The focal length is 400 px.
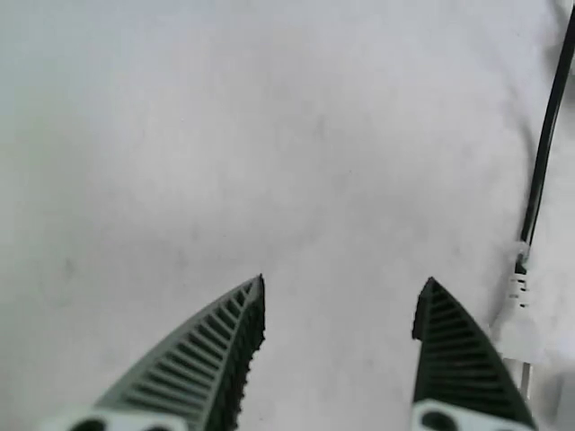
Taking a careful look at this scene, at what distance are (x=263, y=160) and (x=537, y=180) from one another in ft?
0.441

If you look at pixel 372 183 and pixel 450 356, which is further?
pixel 372 183

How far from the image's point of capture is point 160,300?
20.1cm

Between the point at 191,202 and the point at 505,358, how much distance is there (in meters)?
0.166

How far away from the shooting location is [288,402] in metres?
0.187

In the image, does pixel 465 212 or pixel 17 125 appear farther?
pixel 17 125

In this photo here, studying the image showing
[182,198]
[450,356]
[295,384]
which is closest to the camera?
[450,356]

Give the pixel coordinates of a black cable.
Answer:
(544, 153)

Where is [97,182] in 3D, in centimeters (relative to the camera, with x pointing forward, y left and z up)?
(21.5, 10.0, 1.8)

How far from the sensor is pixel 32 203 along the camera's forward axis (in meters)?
0.215

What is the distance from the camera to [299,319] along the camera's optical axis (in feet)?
0.638

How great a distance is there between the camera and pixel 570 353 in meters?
0.184

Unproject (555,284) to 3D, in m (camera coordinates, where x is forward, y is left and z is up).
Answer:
(0.191, -0.125, -0.032)

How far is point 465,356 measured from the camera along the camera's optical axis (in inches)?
3.52

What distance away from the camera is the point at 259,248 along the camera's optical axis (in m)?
0.203

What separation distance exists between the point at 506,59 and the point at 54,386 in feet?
0.922

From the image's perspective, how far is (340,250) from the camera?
0.200 metres

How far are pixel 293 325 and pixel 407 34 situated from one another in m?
0.165
